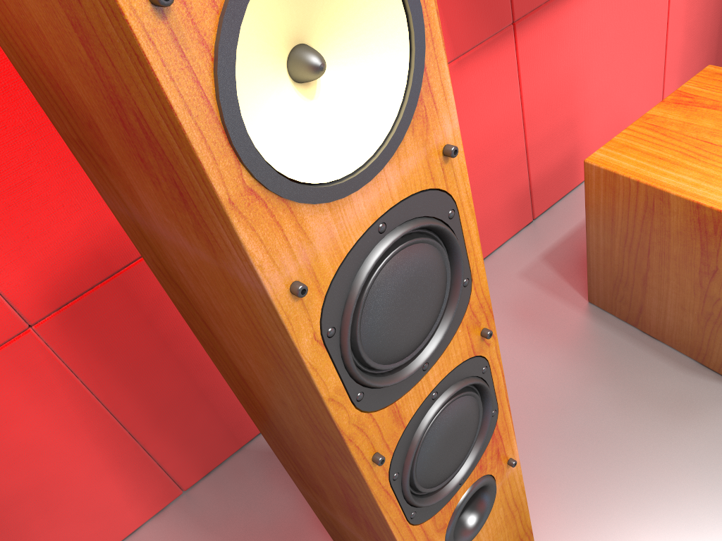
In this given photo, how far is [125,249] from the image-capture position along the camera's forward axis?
94cm

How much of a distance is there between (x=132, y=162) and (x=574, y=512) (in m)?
0.90

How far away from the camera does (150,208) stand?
0.45m

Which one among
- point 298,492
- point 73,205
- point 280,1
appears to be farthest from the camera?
point 298,492

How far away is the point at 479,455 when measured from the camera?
71cm

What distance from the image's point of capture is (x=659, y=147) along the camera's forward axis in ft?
3.43

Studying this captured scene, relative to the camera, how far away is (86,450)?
3.44ft

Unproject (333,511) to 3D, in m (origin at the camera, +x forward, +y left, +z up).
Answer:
(0.79, 0.04, -0.30)

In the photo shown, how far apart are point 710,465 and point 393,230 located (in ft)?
2.75

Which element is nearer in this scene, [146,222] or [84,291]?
[146,222]

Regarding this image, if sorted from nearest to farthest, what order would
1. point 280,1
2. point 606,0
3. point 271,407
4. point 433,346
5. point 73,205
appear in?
point 280,1 → point 433,346 → point 271,407 → point 73,205 → point 606,0

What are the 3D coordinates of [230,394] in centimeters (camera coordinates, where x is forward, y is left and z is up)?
(119, 25, -24)

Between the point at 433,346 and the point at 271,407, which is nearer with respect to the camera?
the point at 433,346

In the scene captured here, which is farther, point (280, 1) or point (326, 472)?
point (326, 472)

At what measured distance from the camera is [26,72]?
0.44 meters

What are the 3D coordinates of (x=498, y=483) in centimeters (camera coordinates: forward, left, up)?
(78, -17, -27)

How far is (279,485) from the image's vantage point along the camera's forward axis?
1186mm

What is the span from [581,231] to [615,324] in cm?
29

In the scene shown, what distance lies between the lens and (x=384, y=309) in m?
0.47

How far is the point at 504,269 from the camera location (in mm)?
1441

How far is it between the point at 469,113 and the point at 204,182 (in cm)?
98

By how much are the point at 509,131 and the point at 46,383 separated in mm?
999

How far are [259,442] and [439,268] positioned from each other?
88 cm
